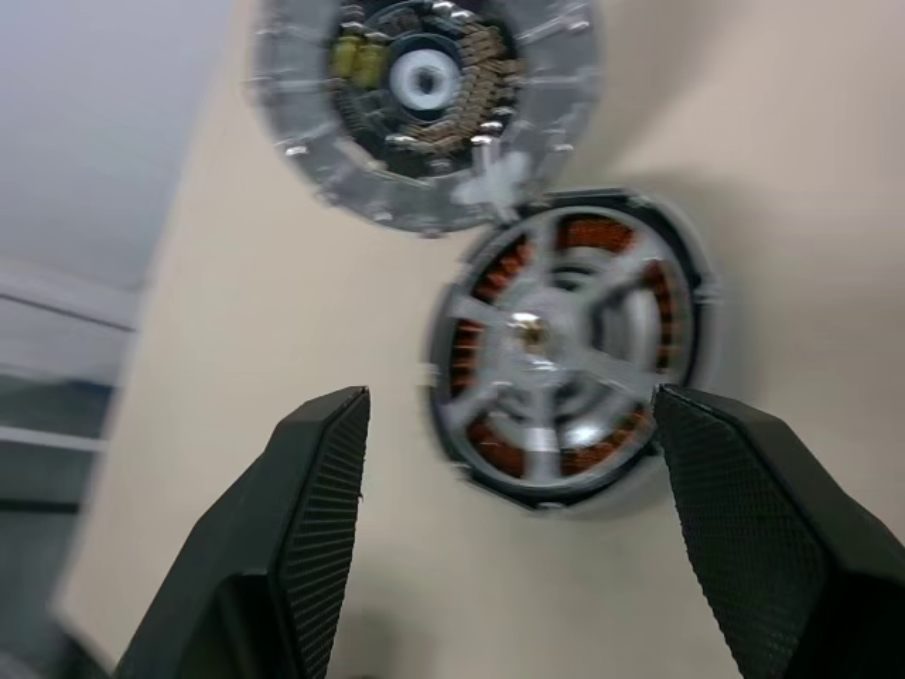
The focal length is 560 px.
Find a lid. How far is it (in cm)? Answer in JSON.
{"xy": [429, 116], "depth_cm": 16.3}
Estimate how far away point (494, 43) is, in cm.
14.6
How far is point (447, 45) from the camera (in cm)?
14.9
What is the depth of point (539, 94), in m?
0.151
